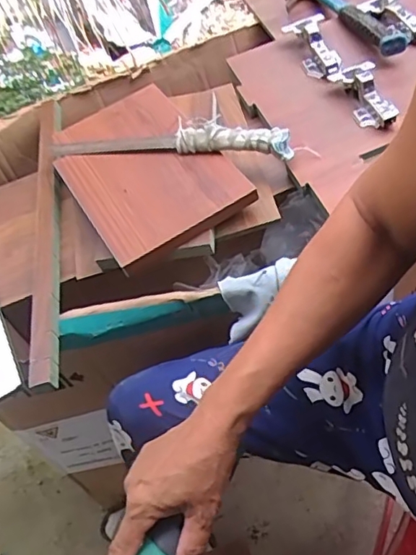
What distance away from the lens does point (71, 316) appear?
597 mm

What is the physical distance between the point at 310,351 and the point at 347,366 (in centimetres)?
10.3

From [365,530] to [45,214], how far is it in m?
0.694

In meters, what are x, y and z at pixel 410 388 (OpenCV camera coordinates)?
(0.144, 0.080, 0.358)

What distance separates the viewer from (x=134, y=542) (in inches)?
15.03

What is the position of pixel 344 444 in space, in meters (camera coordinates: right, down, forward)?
(0.130, 0.161, 0.484)

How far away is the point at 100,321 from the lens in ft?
1.943

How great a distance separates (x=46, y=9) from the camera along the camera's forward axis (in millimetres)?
1785

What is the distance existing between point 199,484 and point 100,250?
1.025ft

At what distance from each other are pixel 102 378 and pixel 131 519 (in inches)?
12.17

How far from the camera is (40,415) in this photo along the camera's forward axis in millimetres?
707

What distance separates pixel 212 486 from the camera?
15.26 inches

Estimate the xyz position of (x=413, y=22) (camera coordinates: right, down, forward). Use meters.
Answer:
(0.264, -0.318, 0.695)

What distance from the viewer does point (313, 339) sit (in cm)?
40.4

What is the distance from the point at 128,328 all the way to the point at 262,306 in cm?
14.9

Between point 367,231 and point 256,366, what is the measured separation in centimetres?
13.2

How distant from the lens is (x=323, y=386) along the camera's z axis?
0.491 m

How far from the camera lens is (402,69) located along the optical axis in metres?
0.677
